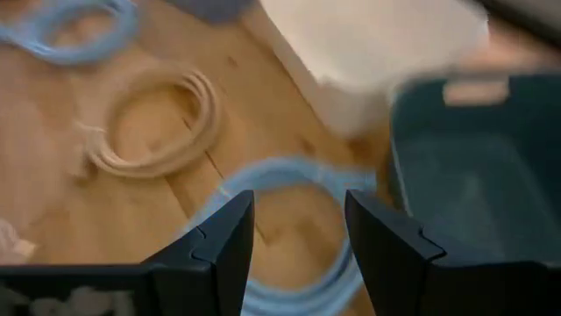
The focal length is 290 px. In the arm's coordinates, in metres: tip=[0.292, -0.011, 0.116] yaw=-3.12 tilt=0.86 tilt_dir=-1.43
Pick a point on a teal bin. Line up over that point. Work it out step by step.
Teal bin: pixel (473, 176)
Where the gripper would land: (315, 258)
Gap right in the picture: about 0.139 m
Gap up in the picture: about 0.064 m
Picture right, in the arm's axes = (cos(yaw), sin(yaw)) = (cos(-3.12), sin(-3.12)) = (-1.000, -0.022)
Picture up, in the arm's axes = (-sin(yaw), cos(yaw)) = (0.022, -1.000)
Move = gap right * picture right + gap up * picture up = 0.139 * (-1.000, -0.022) + 0.064 * (0.022, -1.000) = (-0.138, -0.067) m
Target = tip + move = (0.292, -0.011) + (-0.138, -0.067) = (0.154, -0.078) m
Distance to move = sqrt((-0.138)^2 + (-0.067)^2) = 0.153 m
Already lined up (within 0.02 m)? 0.153 >= 0.02, so no
